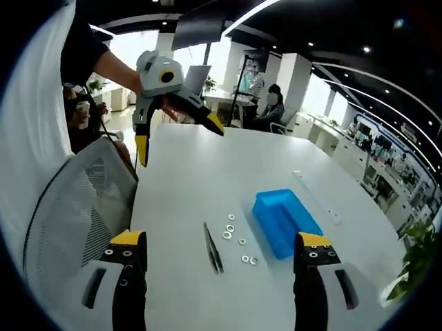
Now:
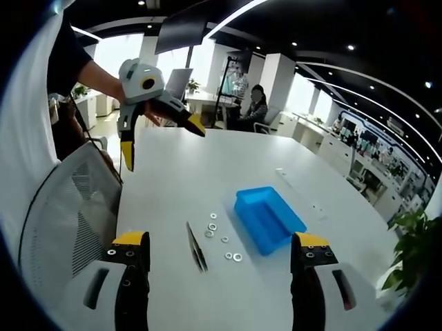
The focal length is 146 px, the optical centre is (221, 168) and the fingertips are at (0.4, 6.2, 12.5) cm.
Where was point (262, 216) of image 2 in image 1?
[280, 220]
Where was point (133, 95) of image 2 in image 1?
[151, 88]
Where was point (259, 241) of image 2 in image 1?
[275, 244]
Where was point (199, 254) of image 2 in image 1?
[216, 256]
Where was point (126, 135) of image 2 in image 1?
[141, 129]
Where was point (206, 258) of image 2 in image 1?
[223, 260]
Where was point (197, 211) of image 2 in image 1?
[214, 211]
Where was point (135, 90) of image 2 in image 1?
[153, 83]
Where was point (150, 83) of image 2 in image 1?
[169, 76]
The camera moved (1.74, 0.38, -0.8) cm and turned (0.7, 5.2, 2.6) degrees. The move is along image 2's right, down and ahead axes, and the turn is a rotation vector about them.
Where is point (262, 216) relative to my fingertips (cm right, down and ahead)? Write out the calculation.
Match in image 1: (280, 220)
Lens distortion: small
With the camera's turn undone = (280, 220) rotated by (-0.7, -5.2, -2.6) degrees = (268, 218)
Parallax in x = 268 - 262 = 6 px, too small to triangulate
Estimated depth: about 36.5 cm
Right of the camera: about 11.0 cm
Down from the camera: about 12.9 cm
Offset = (right, down, depth) - fingertips = (11.0, 12.9, 36.5) - (0.4, 6.2, 12.5) = (10.6, 6.7, 24.0) cm
Would the fingertips close on that exact spot? no
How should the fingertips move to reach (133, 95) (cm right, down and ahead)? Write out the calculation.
Match in image 1: (151, 88)
Lens distortion: too large to triangulate
Estimated depth: about 19.5 cm
Right of the camera: about -15.1 cm
Down from the camera: about -12.6 cm
Offset = (right, down, depth) - fingertips = (-15.1, -12.6, 19.5) - (0.4, 6.2, 12.5) = (-15.5, -18.8, 7.0) cm
Would the fingertips close on that exact spot? no
